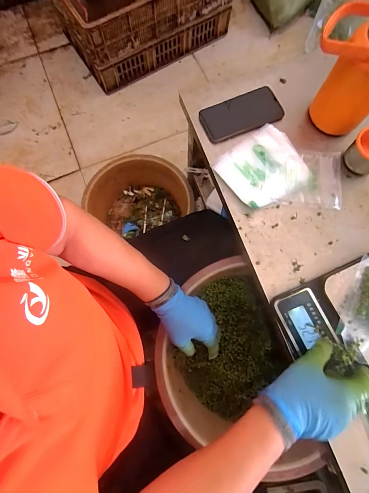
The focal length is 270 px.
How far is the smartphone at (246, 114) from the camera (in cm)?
51.7
